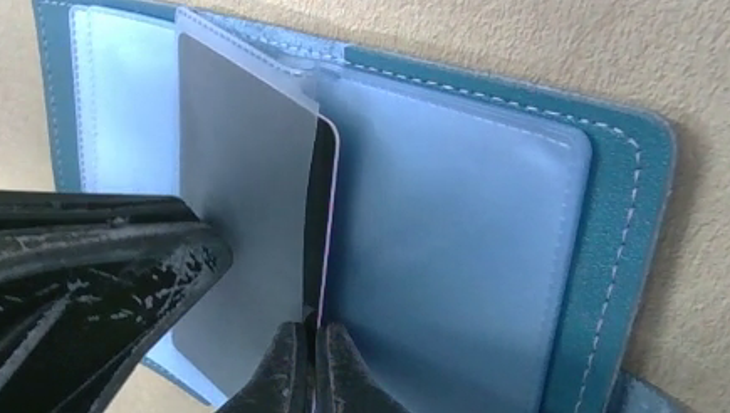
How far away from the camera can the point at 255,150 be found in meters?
0.148

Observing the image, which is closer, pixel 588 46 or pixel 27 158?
pixel 588 46

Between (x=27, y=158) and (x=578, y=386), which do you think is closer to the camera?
(x=578, y=386)

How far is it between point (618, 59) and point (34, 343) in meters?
0.107

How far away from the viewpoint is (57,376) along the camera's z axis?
0.133 m

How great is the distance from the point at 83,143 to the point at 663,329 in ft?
0.490

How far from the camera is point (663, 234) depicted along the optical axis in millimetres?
107

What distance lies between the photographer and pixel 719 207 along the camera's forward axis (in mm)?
101

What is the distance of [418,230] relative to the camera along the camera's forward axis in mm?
130

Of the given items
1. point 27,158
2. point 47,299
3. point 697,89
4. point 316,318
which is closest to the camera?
point 697,89

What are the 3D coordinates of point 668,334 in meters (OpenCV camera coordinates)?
(0.045, 0.019, 0.110)

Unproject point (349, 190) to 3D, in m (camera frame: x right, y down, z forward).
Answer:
(-0.003, -0.003, 0.139)

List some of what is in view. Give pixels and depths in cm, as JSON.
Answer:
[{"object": "silvery-grey credit card", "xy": [242, 182], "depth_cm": 15.4}, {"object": "slate-blue card holder", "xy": [621, 232], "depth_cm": 10.6}]

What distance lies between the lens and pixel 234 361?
0.589 feet

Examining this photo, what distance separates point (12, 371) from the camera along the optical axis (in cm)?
12.5

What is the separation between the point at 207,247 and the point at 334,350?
1.64 inches

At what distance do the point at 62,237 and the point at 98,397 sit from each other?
0.111 feet

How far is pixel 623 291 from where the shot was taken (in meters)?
0.108
